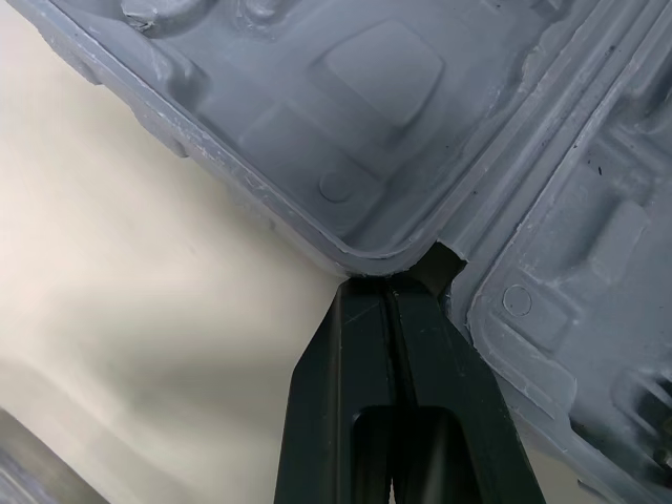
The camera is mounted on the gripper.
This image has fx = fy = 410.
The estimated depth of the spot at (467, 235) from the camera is 3.6 inches.
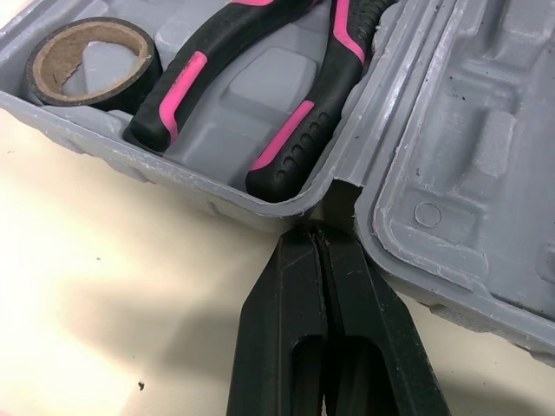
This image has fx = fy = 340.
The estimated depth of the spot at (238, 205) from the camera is 3.3 inches.
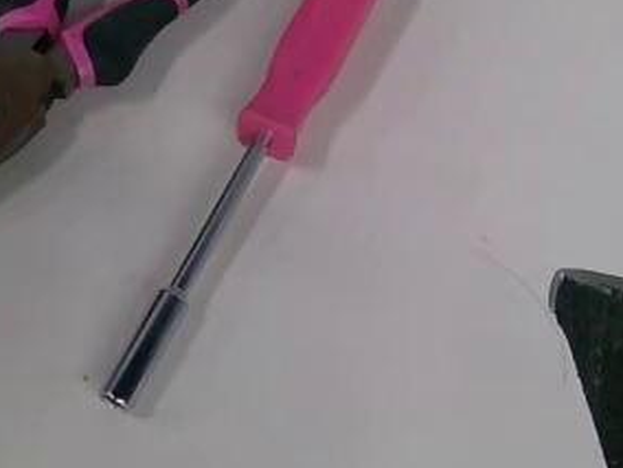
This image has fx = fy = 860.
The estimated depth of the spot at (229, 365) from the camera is 8.8 inches.
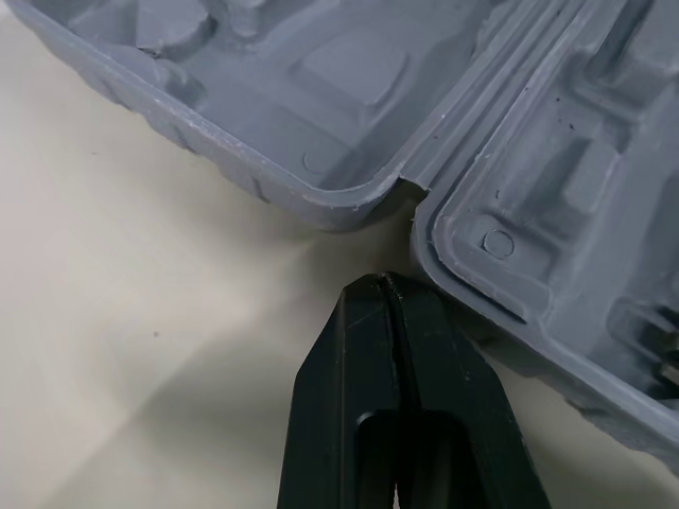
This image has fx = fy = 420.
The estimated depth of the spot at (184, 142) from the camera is 4.3 inches.
